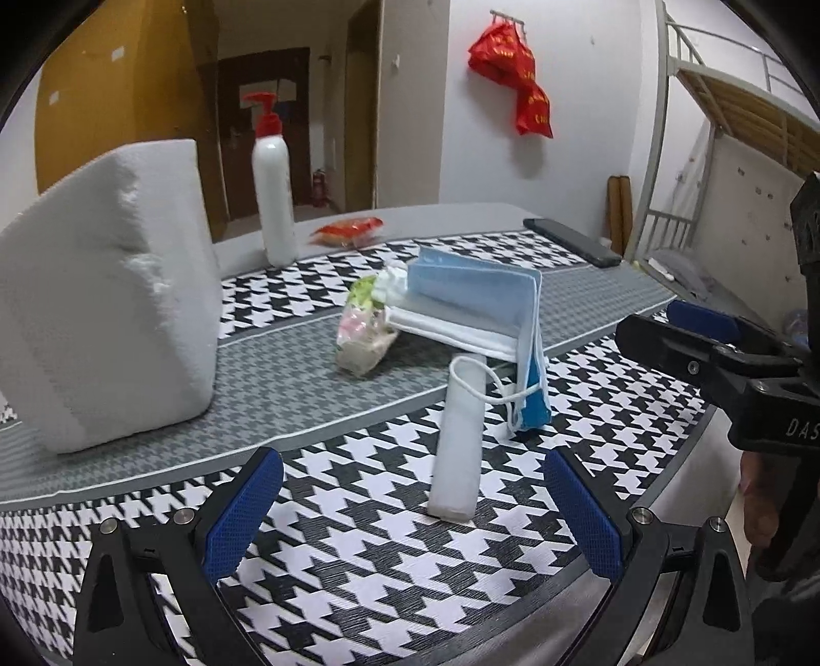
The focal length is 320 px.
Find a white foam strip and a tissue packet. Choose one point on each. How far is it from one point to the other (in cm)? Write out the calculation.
White foam strip: pixel (456, 451), depth ≈ 14.6 cm
Tissue packet: pixel (364, 333), depth ≈ 18.8 cm
Gap in the image plane ≈ 7.8 cm
Depth gap = 18.8 - 14.6 = 4.2 cm
Straight-line distance = sqrt(gap in the image plane^2 + depth gap^2) = sqrt(7.8^2 + 4.2^2) = 8.9 cm
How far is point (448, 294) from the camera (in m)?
0.21
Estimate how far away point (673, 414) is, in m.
0.17
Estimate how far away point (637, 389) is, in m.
0.19
